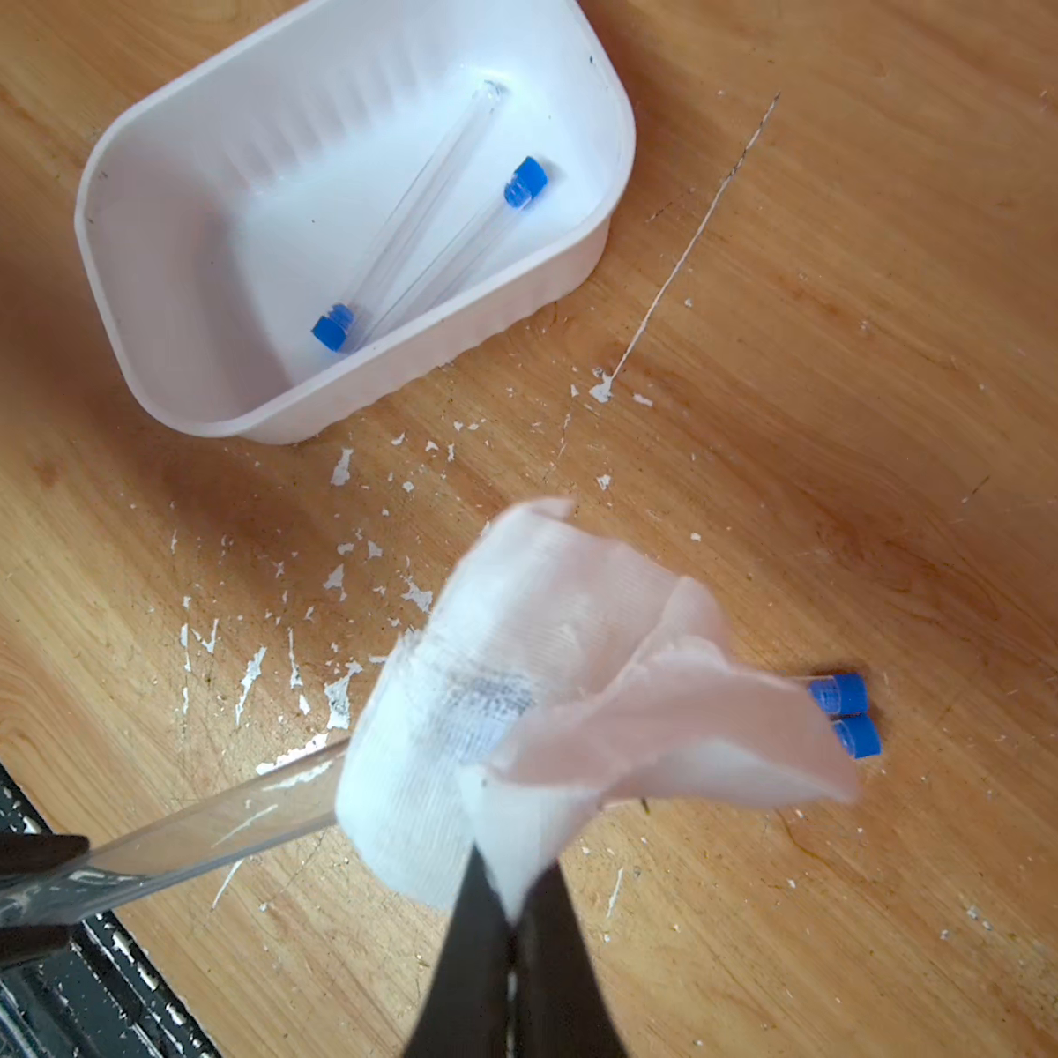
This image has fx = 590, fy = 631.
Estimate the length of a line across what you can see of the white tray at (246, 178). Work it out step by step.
True size: about 24.7 cm
Edge pixels: (107, 329), (606, 56)
Size in pixels = sqrt((606 - 107)^2 + (329 - 56)^2) = 569 px
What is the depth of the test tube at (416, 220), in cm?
31.0
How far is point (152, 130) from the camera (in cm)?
28.8
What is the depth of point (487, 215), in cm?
31.9
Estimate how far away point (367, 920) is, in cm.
27.9
